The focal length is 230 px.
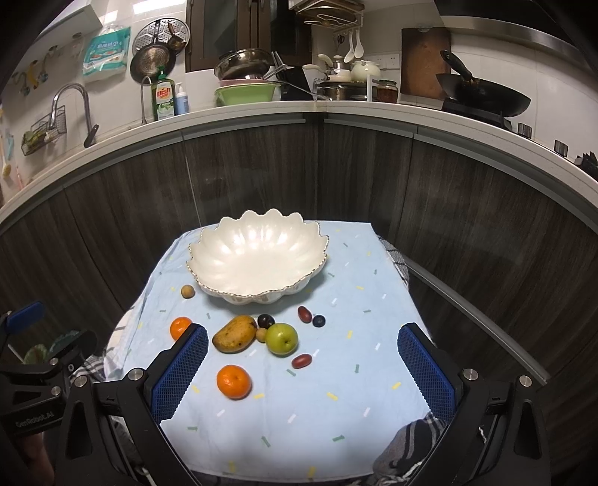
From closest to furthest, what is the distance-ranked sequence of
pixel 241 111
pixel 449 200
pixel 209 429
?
pixel 209 429 → pixel 449 200 → pixel 241 111

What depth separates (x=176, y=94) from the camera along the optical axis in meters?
0.726

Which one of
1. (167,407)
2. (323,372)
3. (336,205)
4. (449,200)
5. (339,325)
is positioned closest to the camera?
(167,407)

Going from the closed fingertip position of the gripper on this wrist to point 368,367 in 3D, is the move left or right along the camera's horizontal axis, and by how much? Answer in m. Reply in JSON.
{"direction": "right", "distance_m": 0.095}

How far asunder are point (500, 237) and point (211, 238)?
24.34 inches

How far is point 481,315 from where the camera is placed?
41.0 cm

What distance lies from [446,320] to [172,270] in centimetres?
69.7

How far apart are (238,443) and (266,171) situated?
0.712 m

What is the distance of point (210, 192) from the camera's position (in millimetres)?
641

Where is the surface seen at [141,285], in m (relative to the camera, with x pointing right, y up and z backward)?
(-0.555, -0.096, -0.648)

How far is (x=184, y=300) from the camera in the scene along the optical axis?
0.409m

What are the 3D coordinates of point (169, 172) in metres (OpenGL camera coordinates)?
(-0.374, 0.240, -0.538)

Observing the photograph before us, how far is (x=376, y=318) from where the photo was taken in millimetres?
372

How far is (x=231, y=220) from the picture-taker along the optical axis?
53.5 centimetres

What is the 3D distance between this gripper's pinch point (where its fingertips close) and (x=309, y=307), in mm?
277

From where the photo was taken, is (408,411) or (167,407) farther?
(408,411)

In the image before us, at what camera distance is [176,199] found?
1.941 feet

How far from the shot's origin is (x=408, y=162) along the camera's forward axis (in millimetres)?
469

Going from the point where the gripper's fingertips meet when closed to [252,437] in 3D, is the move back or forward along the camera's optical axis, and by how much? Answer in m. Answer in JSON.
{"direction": "forward", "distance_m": 0.089}

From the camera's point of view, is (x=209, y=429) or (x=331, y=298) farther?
(x=331, y=298)

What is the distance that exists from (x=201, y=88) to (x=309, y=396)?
122.7 centimetres

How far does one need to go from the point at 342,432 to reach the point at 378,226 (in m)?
0.544

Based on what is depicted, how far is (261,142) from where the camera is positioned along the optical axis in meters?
0.640

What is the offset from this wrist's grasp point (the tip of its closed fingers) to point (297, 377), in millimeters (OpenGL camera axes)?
(-8, -132, -164)

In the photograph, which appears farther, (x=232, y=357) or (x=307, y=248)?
(x=307, y=248)

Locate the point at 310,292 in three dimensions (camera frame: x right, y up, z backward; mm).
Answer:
(14, -65, -431)

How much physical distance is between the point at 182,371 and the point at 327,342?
0.954 feet
